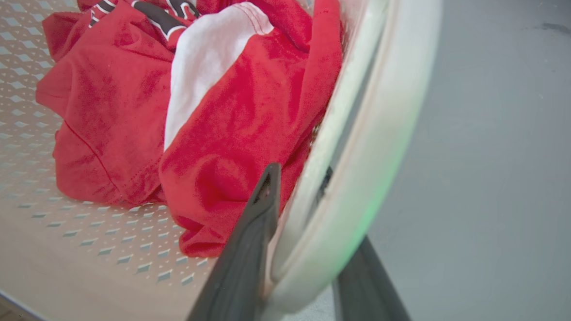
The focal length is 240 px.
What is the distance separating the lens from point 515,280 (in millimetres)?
196

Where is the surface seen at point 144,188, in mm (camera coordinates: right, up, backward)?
(-104, -20, -177)

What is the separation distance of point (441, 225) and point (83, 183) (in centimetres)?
29.0

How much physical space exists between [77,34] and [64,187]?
0.14 metres

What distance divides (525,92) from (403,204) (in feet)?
0.48

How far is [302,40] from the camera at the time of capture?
0.581 ft

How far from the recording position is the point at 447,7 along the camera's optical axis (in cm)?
20.6

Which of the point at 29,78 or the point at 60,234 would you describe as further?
the point at 29,78

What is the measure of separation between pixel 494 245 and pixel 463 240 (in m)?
0.03

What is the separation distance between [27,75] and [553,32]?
0.48 metres

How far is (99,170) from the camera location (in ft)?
0.57

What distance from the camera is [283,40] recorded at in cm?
18.1

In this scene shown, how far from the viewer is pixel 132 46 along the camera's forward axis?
166mm

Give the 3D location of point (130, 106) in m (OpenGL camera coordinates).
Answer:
(-0.113, 0.039, -0.174)

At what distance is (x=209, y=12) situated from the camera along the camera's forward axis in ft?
0.61

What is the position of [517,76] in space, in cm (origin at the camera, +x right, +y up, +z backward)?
(20.7, 7.4, -19.6)

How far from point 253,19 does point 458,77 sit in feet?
0.61

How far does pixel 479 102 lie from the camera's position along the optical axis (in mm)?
202

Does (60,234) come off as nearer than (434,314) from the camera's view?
Yes

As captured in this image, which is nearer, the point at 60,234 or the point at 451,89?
the point at 60,234

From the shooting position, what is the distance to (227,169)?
153mm
